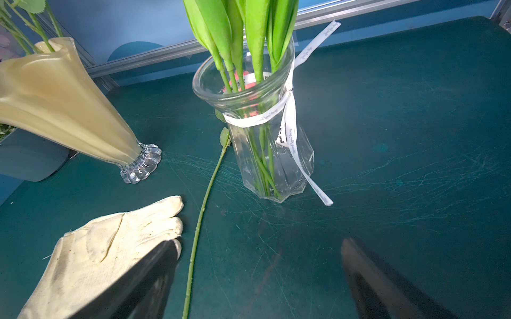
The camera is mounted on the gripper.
Input: Determine the displacement, expressed in the gripper frame, that brings the fingertips to the white ribbon at (286, 140). Answer in a sentence.
Output: For the tool tip to get to the white ribbon at (286, 140), move it 0.030 m to the right, 0.016 m up and 0.104 m forward.
